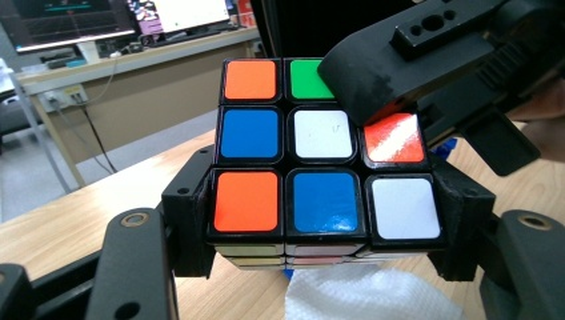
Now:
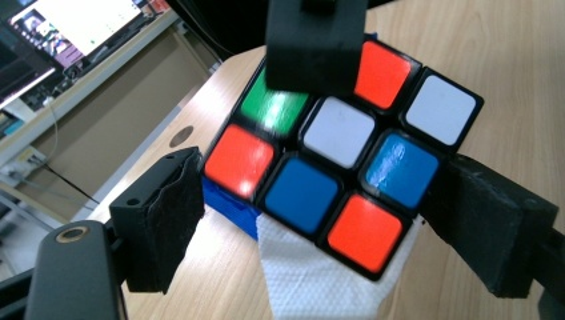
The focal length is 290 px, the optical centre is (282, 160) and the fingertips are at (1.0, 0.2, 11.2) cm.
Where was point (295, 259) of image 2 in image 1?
[319, 311]
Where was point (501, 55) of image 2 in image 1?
out of view
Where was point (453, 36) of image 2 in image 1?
[523, 173]
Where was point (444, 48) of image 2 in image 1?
[511, 180]
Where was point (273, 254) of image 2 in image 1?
[301, 296]
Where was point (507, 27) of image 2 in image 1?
out of view
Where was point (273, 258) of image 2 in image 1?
[299, 300]
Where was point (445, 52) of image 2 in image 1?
[512, 185]
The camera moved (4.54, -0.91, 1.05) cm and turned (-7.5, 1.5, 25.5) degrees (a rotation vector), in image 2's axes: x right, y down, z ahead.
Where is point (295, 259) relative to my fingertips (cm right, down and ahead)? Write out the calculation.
Same point in image 1: (319, 311)
Lens distortion: small
Without the rotation = (319, 311) rotated by (7.5, -1.5, -25.5) degrees = (360, 239)
Shift in x = 360 - 295 = 65 px
Pixels from centre = 360 - 282 = 78 px
Depth = (focal length * move right - pixels from centre * move ahead) / shift = (290 * 4.54 - 78 * 1.05) / 65 = (1316.6 - 81.9) / 65 = 1234.7 / 65 = 19.0 cm
Right of the camera = (x - centre x) * depth / focal length = (295 - 282) * 19.0 / 290 = 0.9 cm
Down from the camera = (y - centre y) * depth / focal length = (259 - 160) * 19.0 / 290 = 6.5 cm
From the fingertips = (right, down, depth) - fingertips = (0.9, 6.5, 19.0) - (1.0, 0.2, 11.2) = (-0.1, 6.3, 7.8) cm
If I closed now, would that point be between the fingertips? no
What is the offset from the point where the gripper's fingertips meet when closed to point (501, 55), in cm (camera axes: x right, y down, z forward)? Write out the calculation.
Same point in image 1: out of view, so can't triangulate
Depth by eye: about 23.8 cm
Right of the camera: about 18.2 cm
Down from the camera: about -8.7 cm
From the fingertips = (right, down, depth) - fingertips = (18.2, -8.7, 23.8) - (1.0, 0.2, 11.2) = (17.2, -8.9, 12.6) cm
If I closed now, would that point be between the fingertips? no
